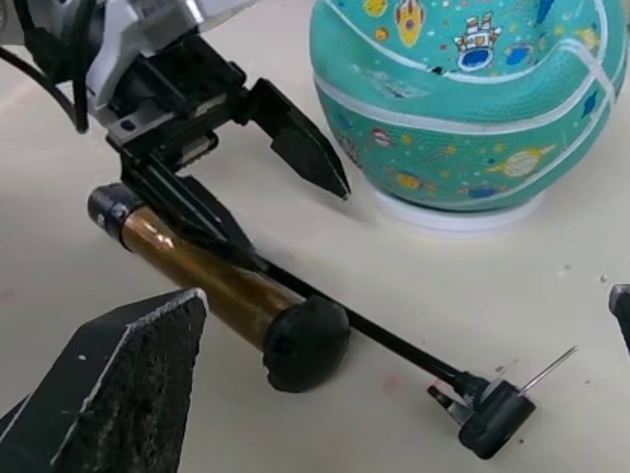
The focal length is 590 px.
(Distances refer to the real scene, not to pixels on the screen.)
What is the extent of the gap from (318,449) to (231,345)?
0.071 metres

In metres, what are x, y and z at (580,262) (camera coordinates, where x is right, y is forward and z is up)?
(0.137, 0.297, -0.013)

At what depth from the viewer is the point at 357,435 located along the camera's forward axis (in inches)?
9.31

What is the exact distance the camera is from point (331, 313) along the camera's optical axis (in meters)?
0.253

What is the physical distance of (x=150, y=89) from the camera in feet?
0.880

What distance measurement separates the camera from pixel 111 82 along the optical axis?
0.268m

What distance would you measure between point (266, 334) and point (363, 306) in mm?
60

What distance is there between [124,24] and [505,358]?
0.698ft

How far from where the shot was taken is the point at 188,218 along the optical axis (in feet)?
0.919

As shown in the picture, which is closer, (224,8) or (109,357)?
(109,357)

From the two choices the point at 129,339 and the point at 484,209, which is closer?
the point at 129,339

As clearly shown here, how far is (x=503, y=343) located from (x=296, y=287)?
0.106 meters

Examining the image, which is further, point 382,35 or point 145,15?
point 382,35

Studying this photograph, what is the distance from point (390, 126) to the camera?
0.281 m

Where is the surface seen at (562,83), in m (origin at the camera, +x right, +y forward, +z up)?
(0.109, 0.256, 0.067)

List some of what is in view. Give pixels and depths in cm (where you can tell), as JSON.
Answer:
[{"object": "needle", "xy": [552, 366]}, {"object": "thin black hose", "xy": [367, 330], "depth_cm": 27.5}, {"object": "small white ring", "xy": [455, 225]}]

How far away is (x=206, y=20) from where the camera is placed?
232 mm

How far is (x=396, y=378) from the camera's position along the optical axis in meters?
0.256
